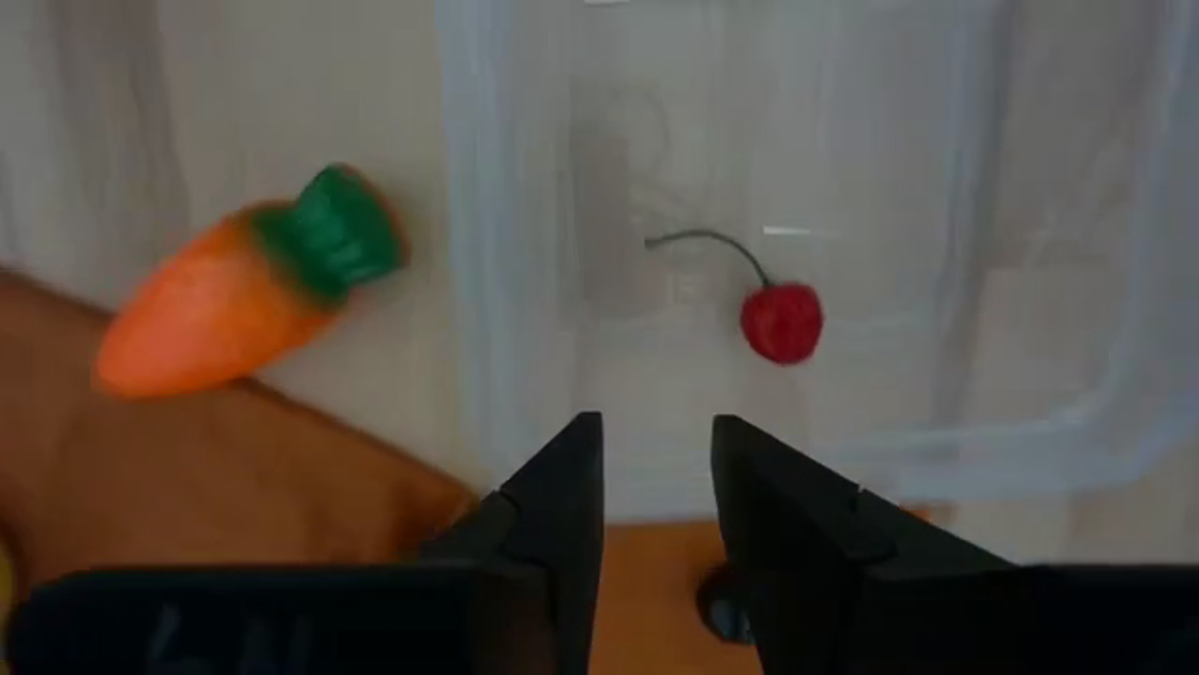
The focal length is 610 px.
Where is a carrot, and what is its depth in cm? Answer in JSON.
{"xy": [236, 306], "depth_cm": 14.9}
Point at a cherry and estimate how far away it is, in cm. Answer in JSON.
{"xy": [782, 323], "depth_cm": 17.4}
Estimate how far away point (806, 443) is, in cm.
20.8
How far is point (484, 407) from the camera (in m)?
0.197
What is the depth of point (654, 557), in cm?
21.0
